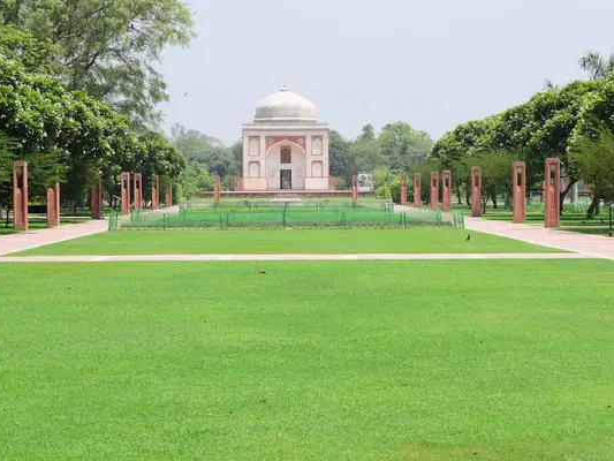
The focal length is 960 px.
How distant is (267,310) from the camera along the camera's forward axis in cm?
1176

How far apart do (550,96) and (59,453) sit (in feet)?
131

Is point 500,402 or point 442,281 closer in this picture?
point 500,402

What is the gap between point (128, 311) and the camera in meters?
11.7

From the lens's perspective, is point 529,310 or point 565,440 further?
point 529,310

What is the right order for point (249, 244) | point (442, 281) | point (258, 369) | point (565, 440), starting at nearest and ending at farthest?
point (565, 440)
point (258, 369)
point (442, 281)
point (249, 244)

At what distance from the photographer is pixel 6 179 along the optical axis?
99.4 feet

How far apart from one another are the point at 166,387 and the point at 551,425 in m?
2.87

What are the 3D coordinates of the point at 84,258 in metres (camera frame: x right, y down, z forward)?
(-4.74, 0.60, 20.50)

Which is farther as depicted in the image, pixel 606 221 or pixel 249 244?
pixel 606 221

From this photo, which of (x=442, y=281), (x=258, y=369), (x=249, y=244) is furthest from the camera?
(x=249, y=244)

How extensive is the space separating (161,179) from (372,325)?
63.4 m

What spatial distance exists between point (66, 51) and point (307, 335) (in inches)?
1762

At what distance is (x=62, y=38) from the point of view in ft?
167

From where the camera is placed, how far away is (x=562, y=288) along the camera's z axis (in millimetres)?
14109

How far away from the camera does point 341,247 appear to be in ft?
79.2

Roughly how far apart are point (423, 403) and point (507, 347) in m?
2.54

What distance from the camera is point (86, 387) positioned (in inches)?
290

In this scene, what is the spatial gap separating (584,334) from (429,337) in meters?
1.61

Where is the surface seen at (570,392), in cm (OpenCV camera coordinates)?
(196, 120, 717)

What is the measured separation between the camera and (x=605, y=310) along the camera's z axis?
38.3ft

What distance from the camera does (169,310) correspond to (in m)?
11.8

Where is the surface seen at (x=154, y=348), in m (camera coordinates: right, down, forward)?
(-1.43, 1.11, 9.06)
